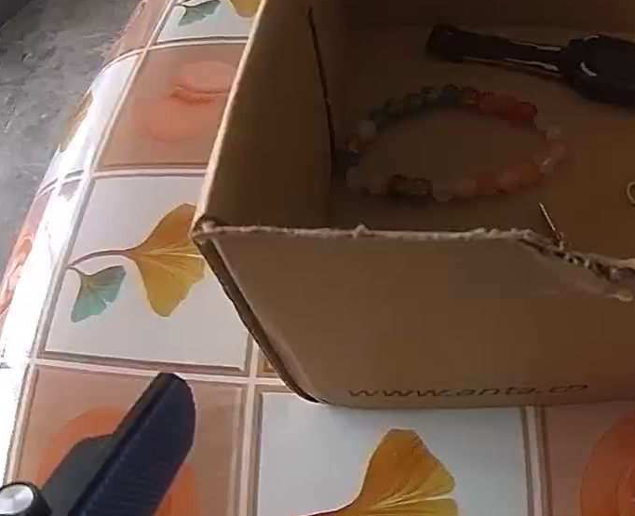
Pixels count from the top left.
Operator: what is distance of the spot at 95,160 to the camera
Measure in centimetres. Use a full sentence.
Robot: The depth of the spot at 95,160 is 28.0 centimeters.
Operator: Please tell me whether the spot at 218,73 or the spot at 518,118 is farther from the camera. Use a full sentence.
Robot: Measured from the camera, the farther of the spot at 218,73 and the spot at 518,118 is the spot at 218,73.
Operator: depth check: the spot at 493,421 vs the spot at 47,71, which is farther
Use a full sentence.
Robot: Between the spot at 493,421 and the spot at 47,71, the more distant from the lens is the spot at 47,71.
Operator: Give an estimate of the distance between the spot at 218,73 and the spot at 493,421. Measure in centimetres. Use a full sentence.
Robot: The distance from the spot at 218,73 to the spot at 493,421 is 22.8 centimeters.
Operator: For this image, determine the depth of the spot at 348,293. Measure in centimetres. Use a full sentence.
Robot: The spot at 348,293 has a depth from the camera of 11.8 centimeters.
Operator: Could you estimate how far the spot at 495,210 is from the camera? Measure in centimetres. Use a full sentence.
Robot: From the lens, the spot at 495,210 is about 23.0 centimeters away.
Operator: Find the distance between the spot at 518,118 and the spot at 47,71. Measure in centimetres. Use a full sentence.
Robot: The direct distance between the spot at 518,118 and the spot at 47,71 works out to 122.2 centimeters.
